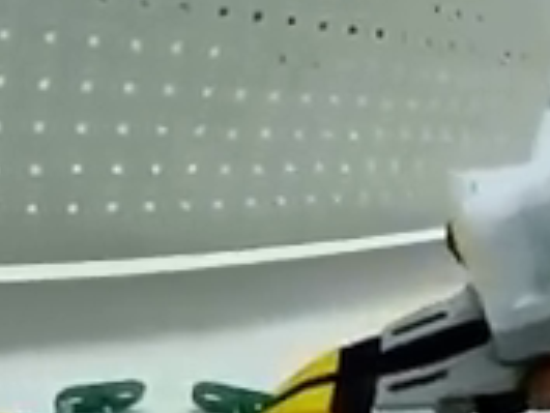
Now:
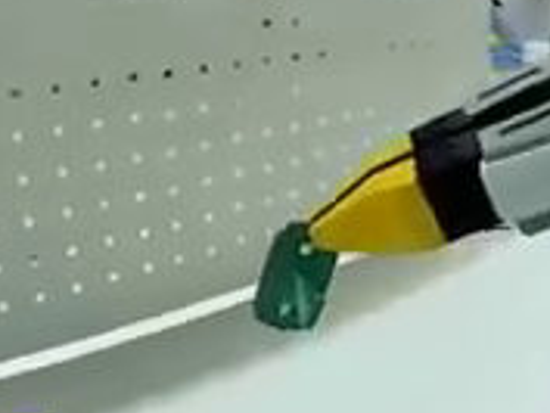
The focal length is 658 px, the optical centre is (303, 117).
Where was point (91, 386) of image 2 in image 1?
[107, 308]
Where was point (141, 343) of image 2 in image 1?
[160, 278]
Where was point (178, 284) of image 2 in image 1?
[211, 228]
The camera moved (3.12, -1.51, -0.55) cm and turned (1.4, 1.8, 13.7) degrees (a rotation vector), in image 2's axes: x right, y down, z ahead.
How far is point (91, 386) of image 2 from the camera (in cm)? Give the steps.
Same point in image 1: (107, 308)
Lens distortion: too large to triangulate
Depth by eye ≈ 36.6 cm
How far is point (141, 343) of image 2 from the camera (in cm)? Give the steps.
Same point in image 1: (160, 278)
Lens distortion: too large to triangulate
Depth by eye ≈ 41.7 cm
